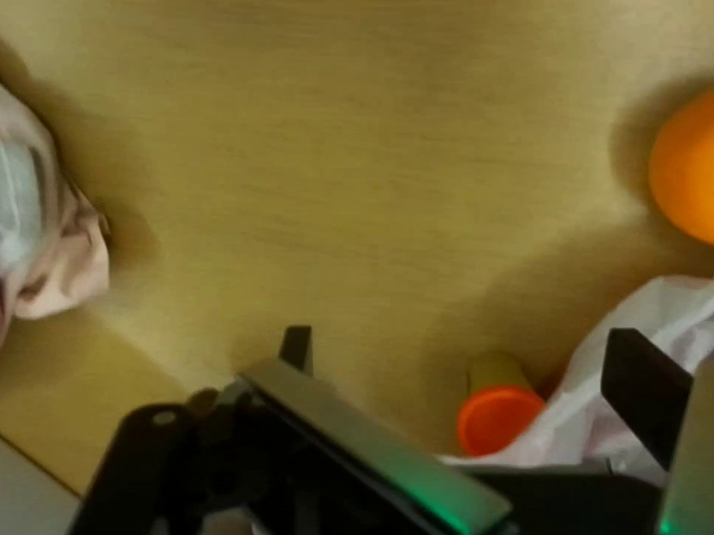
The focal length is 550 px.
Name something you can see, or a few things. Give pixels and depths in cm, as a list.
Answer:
- white plastic bag (668, 305): 28.6 cm
- orange lid (500, 420): 30.0 cm

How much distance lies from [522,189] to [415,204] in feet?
0.197

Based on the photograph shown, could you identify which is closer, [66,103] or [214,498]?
[214,498]

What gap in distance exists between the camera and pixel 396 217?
1.054 feet

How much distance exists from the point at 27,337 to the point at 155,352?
98 mm

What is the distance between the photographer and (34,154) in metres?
0.309

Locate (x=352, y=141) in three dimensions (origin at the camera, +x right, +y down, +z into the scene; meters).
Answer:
(-0.003, -0.072, 0.310)

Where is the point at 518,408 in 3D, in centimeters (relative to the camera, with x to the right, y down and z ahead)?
(8.6, 7.6, 29.2)

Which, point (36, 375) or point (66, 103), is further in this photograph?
point (36, 375)

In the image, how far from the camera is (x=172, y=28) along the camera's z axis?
1.000 ft

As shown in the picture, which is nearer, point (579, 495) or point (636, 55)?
point (579, 495)

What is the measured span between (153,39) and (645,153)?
0.276m

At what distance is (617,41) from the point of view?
0.271 meters

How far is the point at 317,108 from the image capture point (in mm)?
307

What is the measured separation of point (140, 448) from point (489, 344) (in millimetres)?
275

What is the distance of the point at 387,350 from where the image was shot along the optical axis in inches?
13.88

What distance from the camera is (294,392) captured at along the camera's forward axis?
0.113 metres

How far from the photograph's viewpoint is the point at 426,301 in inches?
13.26
